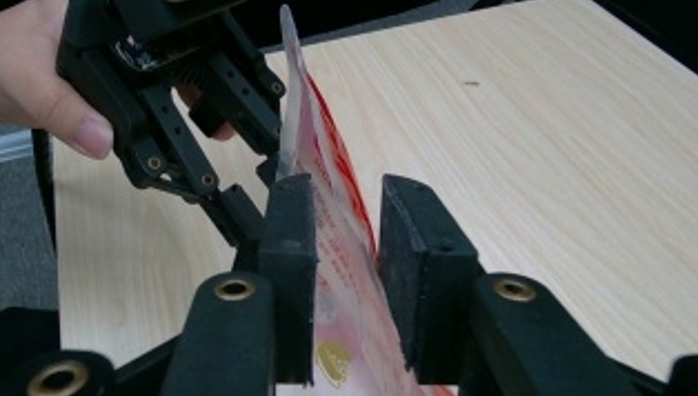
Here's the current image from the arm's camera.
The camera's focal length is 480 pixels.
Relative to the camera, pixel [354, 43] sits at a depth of 0.500 m.
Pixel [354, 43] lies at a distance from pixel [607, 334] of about 0.343 m.
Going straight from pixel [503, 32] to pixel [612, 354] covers 0.348 m.
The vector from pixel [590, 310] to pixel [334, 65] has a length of 0.302 m.
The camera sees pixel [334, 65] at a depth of 0.474 m.
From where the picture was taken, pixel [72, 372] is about 0.058 m away.
